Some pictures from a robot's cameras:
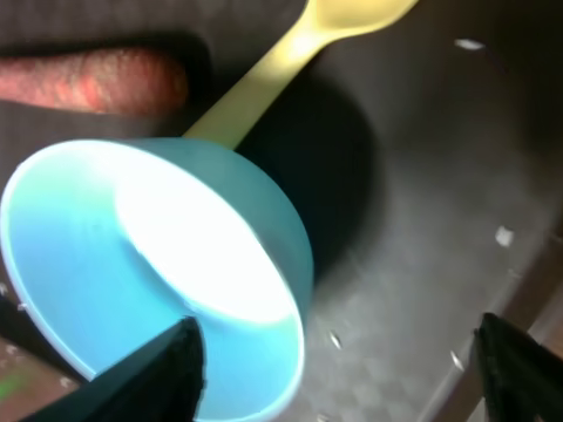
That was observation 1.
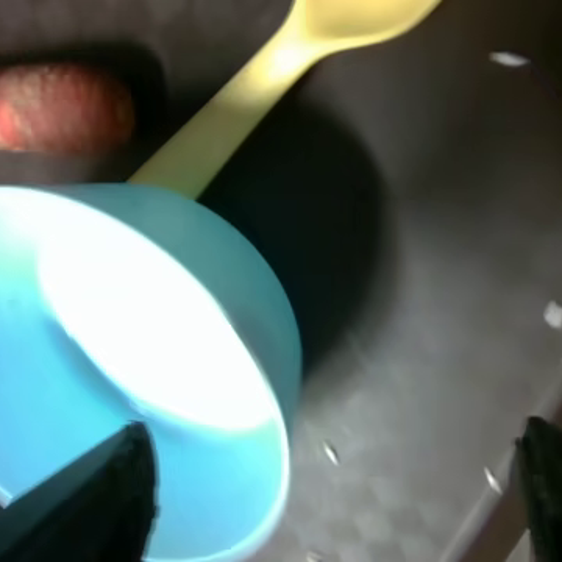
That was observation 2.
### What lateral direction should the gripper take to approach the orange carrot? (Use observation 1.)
left

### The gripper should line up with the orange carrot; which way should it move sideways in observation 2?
left

